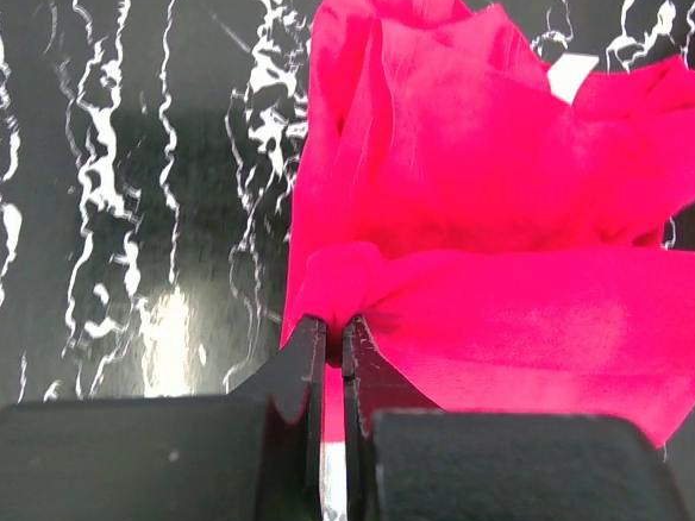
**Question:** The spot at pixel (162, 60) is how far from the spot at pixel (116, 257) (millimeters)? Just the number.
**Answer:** 121

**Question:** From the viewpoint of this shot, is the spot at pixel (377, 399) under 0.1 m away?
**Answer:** yes

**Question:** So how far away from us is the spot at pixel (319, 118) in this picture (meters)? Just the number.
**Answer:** 0.247

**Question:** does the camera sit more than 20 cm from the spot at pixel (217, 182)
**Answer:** yes

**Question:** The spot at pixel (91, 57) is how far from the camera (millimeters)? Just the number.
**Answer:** 270

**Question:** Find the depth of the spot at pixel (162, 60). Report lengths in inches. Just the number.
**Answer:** 10.8

